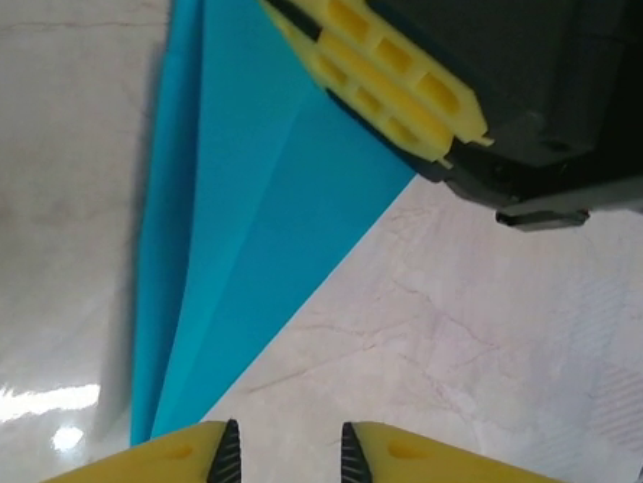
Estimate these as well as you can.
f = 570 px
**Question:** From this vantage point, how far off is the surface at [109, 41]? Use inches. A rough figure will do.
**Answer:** 4 inches

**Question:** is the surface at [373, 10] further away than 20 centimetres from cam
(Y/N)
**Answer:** N

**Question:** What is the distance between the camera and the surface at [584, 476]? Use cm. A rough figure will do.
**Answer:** 45 centimetres

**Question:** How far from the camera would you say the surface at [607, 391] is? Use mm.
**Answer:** 435 millimetres

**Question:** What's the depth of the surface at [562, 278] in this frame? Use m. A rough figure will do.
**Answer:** 0.32 metres

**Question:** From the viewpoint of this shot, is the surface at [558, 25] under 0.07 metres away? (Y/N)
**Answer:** N

